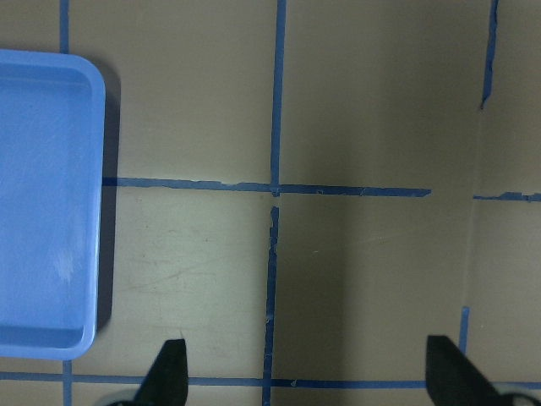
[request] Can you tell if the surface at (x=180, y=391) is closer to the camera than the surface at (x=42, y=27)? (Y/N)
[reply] Y
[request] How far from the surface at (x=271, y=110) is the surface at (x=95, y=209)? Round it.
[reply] 22 cm
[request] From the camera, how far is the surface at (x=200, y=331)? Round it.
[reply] 47 cm
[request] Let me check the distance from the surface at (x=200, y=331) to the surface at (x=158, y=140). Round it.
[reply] 23 cm
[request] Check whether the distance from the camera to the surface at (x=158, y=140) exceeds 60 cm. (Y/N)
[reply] N
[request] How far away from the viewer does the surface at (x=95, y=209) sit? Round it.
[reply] 42 cm
